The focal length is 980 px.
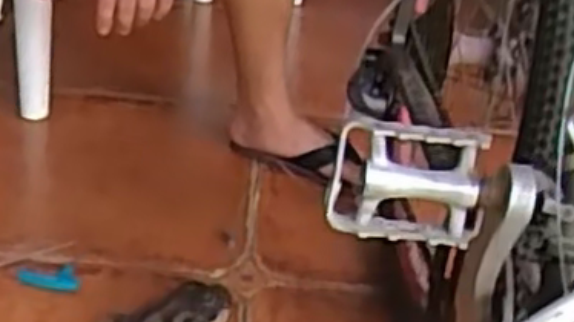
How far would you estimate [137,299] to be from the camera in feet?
3.597

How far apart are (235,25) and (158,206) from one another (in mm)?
286

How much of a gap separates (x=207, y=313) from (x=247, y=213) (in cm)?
24.6

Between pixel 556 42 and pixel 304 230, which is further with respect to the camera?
pixel 304 230

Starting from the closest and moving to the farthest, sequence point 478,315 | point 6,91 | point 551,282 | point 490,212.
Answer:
point 490,212, point 478,315, point 551,282, point 6,91

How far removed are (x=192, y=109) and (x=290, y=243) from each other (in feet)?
1.160

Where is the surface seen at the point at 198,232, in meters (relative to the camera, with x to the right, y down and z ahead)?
(-0.110, 0.089, 1.226)

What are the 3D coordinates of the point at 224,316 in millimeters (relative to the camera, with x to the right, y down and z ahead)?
(-66, 165, 1047)

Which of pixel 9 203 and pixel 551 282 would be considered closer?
pixel 551 282

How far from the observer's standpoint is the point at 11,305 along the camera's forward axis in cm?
106.0

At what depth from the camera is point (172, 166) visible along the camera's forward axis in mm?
1336

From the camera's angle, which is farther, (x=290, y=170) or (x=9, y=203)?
(x=290, y=170)

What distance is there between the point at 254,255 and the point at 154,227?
129mm

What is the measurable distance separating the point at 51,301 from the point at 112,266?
3.54 inches

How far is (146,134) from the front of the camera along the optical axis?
1.407 metres

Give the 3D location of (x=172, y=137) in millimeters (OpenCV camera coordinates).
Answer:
(-168, -35, 1438)

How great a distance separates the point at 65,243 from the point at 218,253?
0.605ft

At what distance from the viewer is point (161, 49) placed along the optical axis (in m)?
1.682

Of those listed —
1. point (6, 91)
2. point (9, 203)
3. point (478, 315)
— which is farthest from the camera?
point (6, 91)

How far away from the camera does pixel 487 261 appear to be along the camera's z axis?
1.870 ft

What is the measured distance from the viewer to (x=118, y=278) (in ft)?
3.710

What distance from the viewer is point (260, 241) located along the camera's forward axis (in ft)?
4.229

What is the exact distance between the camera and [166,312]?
103.0cm
